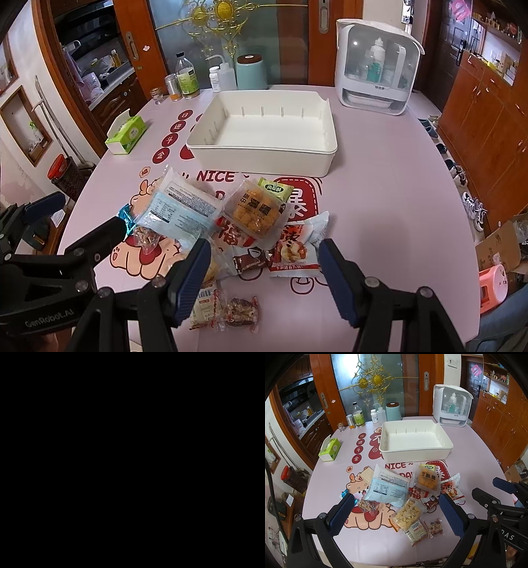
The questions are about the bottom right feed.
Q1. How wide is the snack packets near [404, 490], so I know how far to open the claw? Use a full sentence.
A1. The snack packets near [404, 490] are approximately 5 in in width.

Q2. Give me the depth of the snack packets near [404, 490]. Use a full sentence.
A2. The picture puts the snack packets near [404, 490] at a depth of 13 in.

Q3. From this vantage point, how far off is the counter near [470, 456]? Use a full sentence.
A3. The estimated depth of the counter near [470, 456] from the camera is 18 in.

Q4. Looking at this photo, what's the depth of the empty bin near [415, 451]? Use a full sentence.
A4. From the lens, the empty bin near [415, 451] is about 15 in away.

